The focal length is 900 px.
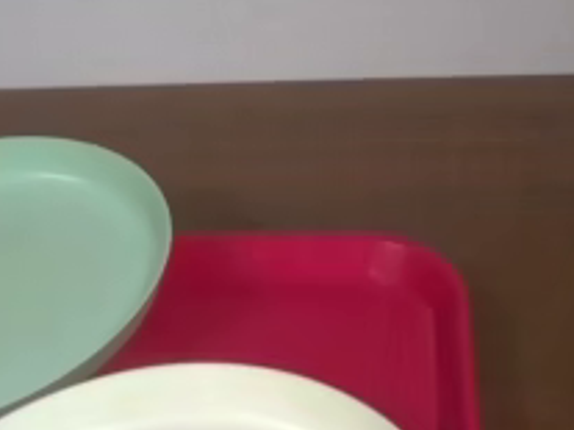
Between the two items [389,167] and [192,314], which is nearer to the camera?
[192,314]

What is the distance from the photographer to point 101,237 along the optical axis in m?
0.429

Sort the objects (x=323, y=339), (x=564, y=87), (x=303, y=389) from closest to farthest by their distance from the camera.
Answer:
(x=303, y=389) < (x=323, y=339) < (x=564, y=87)

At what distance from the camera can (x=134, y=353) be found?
382 millimetres

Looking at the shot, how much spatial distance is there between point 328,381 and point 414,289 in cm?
6.5

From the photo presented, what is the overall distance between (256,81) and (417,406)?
1.123ft

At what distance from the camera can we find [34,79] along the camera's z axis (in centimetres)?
64.8

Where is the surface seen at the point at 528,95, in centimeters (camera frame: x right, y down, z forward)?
(15.9, -7.8, 57.7)

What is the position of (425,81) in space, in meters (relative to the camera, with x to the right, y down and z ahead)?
(0.096, -0.092, 0.612)

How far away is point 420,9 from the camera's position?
595 millimetres

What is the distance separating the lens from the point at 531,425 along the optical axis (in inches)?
12.96

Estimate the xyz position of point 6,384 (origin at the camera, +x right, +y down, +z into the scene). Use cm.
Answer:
(-11.0, 6.7, 36.8)

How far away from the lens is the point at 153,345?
0.386 meters

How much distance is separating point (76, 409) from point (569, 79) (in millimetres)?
413

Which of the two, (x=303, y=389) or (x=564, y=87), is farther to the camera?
(x=564, y=87)

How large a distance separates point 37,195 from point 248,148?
0.443ft

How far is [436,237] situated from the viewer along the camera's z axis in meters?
0.444

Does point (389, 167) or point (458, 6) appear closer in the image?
point (389, 167)

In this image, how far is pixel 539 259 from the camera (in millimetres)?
420

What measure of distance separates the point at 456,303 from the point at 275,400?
0.090m

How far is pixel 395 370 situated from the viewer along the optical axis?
359 millimetres

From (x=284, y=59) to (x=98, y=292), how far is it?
27.3cm

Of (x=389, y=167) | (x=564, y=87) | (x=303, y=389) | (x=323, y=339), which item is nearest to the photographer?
(x=303, y=389)
